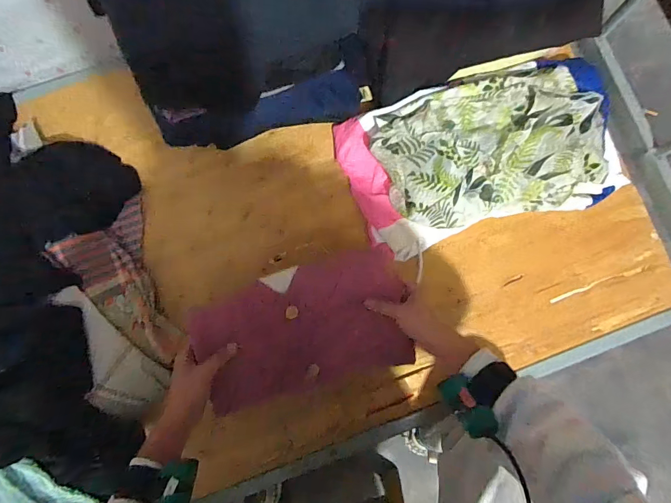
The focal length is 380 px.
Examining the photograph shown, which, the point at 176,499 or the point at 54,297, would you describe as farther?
the point at 54,297

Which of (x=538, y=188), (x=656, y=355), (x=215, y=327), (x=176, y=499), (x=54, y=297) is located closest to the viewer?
(x=176, y=499)

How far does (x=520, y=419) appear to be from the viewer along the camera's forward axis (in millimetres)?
422

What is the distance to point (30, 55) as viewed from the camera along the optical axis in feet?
2.313

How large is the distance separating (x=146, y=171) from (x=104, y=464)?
0.524 m

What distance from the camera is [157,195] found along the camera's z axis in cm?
73.2

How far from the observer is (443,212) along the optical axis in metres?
0.676

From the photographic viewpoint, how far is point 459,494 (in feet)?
1.890

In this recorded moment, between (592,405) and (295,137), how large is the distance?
1127mm

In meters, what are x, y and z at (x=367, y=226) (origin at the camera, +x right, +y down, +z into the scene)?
(0.062, -0.048, 0.716)

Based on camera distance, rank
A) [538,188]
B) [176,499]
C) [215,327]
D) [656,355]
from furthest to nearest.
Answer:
[656,355] → [538,188] → [215,327] → [176,499]

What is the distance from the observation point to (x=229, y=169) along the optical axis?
743 millimetres

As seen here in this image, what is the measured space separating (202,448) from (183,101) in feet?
1.860

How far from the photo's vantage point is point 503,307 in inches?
28.10

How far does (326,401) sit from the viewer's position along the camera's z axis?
2.207ft

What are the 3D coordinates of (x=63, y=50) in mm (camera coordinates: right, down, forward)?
(-525, -387, 726)

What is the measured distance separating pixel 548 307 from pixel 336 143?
0.512m

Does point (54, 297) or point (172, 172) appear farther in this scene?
point (172, 172)

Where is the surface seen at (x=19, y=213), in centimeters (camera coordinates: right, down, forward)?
(-55.7, -6.6, 66.5)

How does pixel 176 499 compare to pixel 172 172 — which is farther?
pixel 172 172

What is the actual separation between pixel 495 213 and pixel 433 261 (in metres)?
0.144

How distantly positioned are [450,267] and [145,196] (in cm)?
60.6

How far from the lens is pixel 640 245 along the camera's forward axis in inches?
28.59
